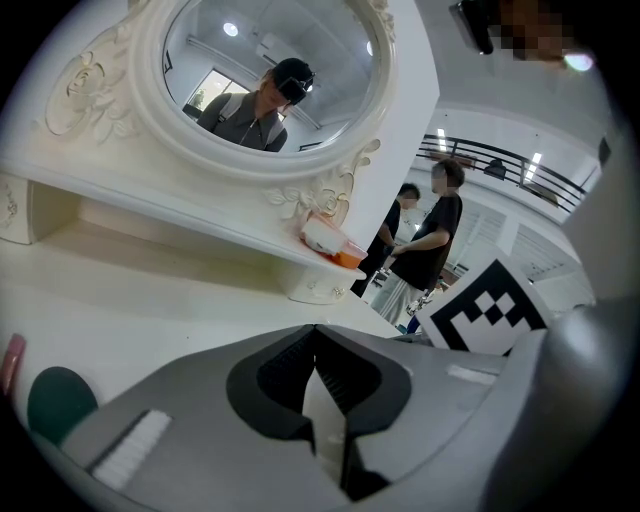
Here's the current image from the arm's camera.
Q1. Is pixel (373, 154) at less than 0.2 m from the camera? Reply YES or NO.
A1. NO.

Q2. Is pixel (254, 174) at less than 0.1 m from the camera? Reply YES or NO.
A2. NO.

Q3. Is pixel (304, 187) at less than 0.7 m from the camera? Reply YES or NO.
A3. YES.

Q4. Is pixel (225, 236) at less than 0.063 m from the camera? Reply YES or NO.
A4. NO.

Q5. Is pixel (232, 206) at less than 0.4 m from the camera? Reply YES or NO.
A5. YES.

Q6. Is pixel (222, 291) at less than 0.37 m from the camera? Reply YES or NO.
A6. YES.

